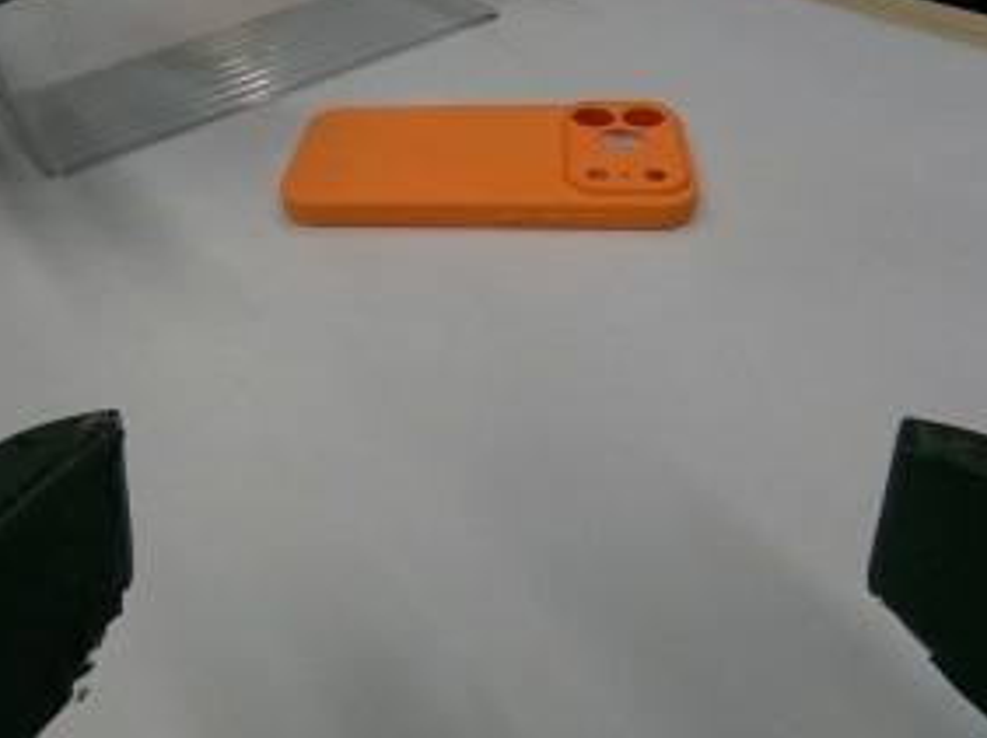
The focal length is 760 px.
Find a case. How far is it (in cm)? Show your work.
Pixel: (488, 166)
Opposite edges: (288, 166), (694, 166)
Apparent size = 694 - 288 = 406 px
Physical size ≈ 15.3 cm
Depth = focal length · physical size / apparent size = 760 · 15.3 / 406 = 28.6 cm
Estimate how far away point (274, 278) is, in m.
0.270
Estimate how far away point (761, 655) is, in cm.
16.3
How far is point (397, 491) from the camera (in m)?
0.202
